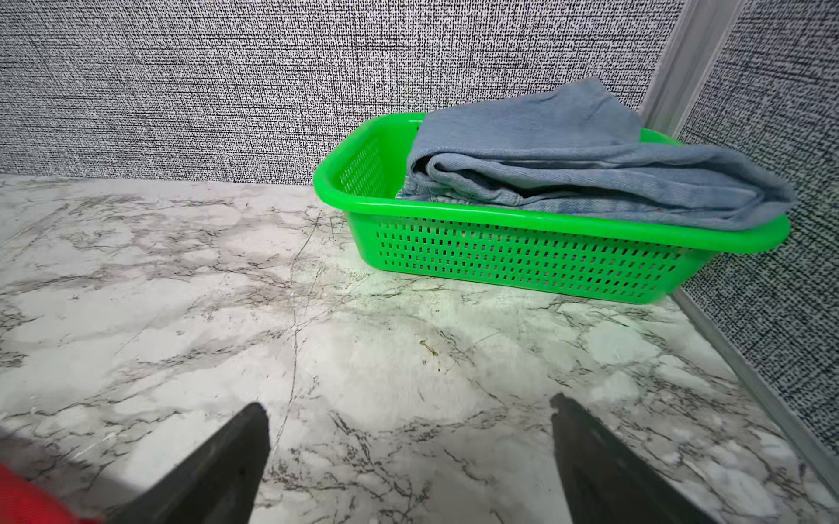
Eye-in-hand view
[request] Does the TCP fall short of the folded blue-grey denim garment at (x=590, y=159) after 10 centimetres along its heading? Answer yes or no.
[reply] yes
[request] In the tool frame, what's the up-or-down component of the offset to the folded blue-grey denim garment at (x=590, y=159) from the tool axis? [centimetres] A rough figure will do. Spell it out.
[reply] up by five centimetres
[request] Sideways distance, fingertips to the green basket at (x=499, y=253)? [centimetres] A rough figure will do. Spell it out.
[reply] right by eight centimetres
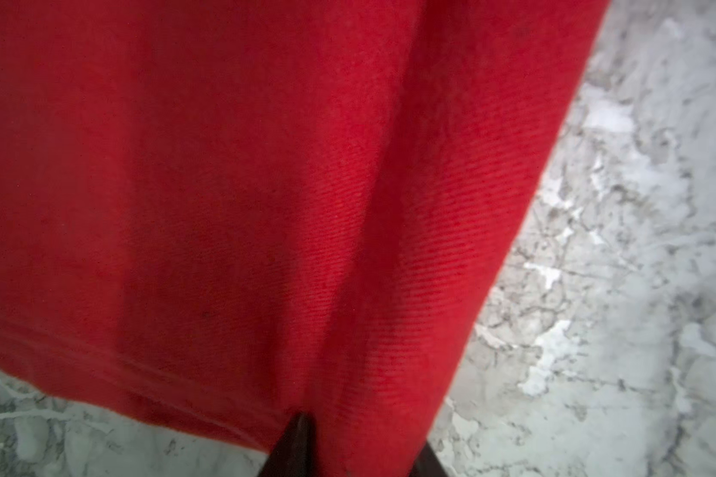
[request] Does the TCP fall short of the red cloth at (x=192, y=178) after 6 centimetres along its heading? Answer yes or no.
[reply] no
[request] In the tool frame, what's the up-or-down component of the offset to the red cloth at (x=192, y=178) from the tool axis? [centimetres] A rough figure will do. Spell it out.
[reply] up by seven centimetres
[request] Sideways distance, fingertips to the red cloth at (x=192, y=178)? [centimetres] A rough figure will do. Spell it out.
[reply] left by five centimetres
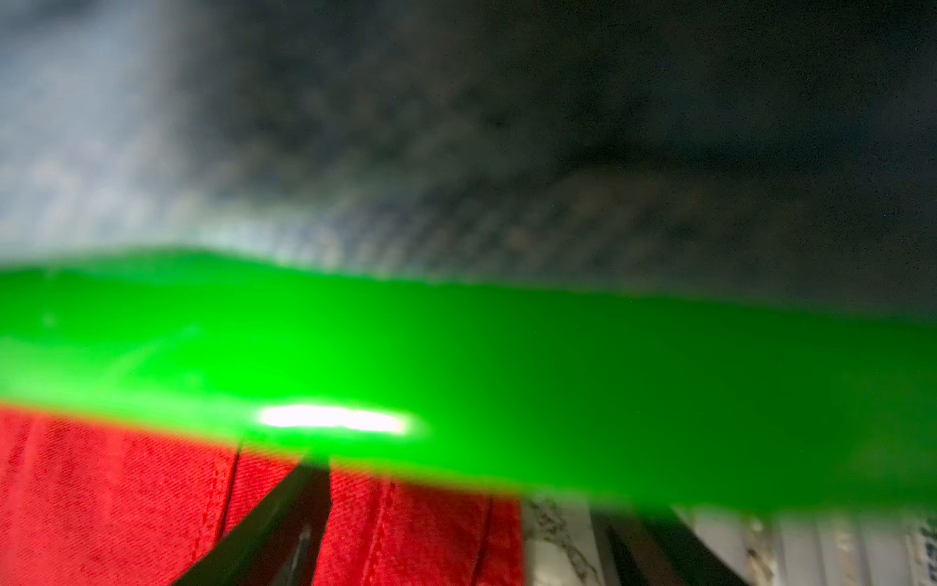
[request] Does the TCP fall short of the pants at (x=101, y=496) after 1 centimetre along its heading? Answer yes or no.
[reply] yes
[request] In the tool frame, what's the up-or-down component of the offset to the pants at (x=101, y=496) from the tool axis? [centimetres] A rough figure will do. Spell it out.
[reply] down by five centimetres
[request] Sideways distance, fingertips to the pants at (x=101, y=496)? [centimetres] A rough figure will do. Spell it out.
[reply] left by fifteen centimetres
